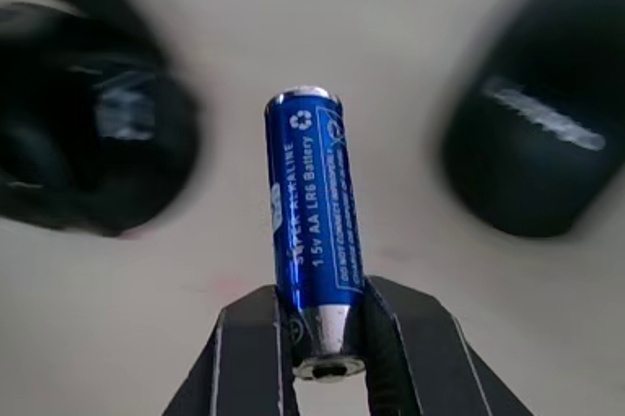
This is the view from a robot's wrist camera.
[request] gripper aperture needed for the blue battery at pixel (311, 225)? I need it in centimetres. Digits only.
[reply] 1.3
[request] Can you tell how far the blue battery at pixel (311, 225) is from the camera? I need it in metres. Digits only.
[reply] 0.100
